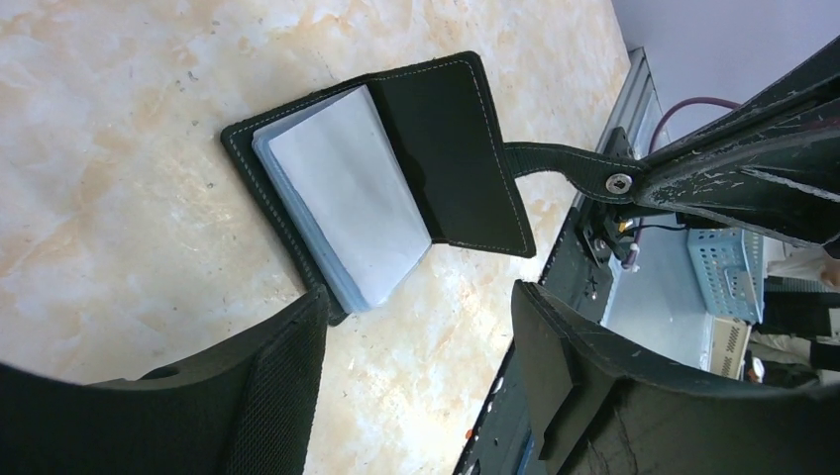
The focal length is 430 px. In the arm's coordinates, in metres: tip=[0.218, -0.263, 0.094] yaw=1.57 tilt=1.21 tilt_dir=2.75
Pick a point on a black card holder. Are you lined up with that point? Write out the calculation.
Black card holder: at (433, 99)
Spot straight below the gripper: (305, 298)
Gap right in the image ~ 0.021 m
Gap up in the image ~ 0.087 m
Image right, in the arm's axes = (cos(yaw), sin(yaw)) = (cos(1.57), sin(1.57)) = (0.001, 1.000)
Image up, in the arm's axes = (-sin(yaw), cos(yaw)) = (-1.000, 0.001)
Move = gap right * image right + gap up * image up = 0.021 * (0.001, 1.000) + 0.087 * (-1.000, 0.001) = (-0.087, 0.021) m
Goal = tip + move = (0.218, -0.263) + (-0.087, 0.021) = (0.131, -0.242) m
Length of the move = sqrt((-0.087)**2 + 0.021**2) = 0.089 m
Lined up (within 0.02 m)? 0.089 >= 0.02, so no
